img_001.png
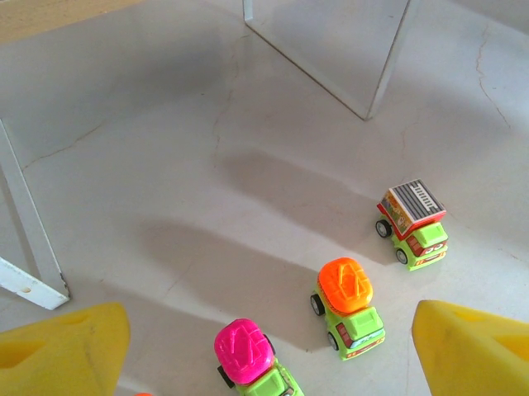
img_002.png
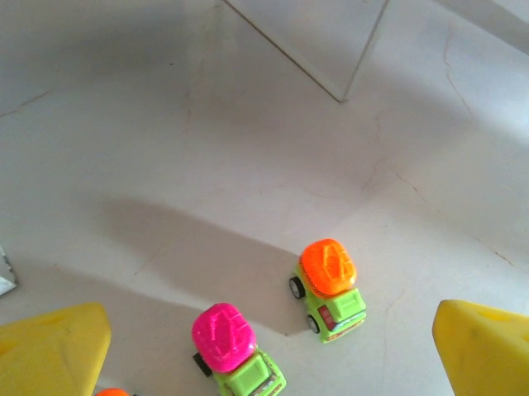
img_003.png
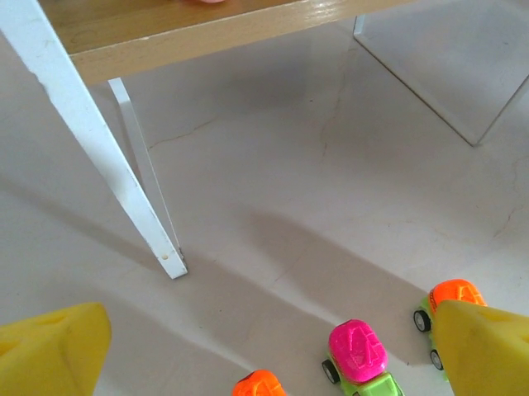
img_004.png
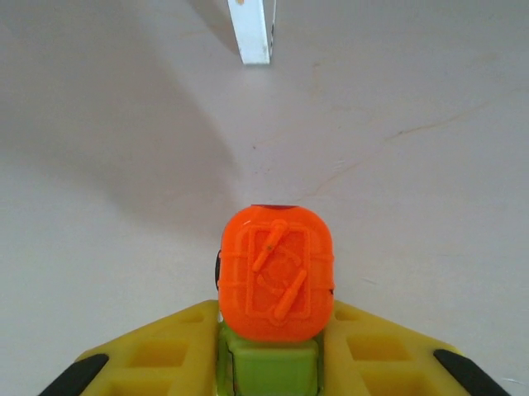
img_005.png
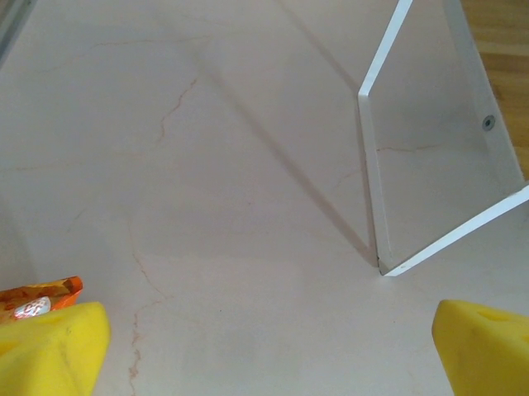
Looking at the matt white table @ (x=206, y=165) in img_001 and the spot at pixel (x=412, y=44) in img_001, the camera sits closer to the matt white table @ (x=206, y=165) in img_001.
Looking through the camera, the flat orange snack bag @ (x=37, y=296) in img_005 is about 21.1 cm away.
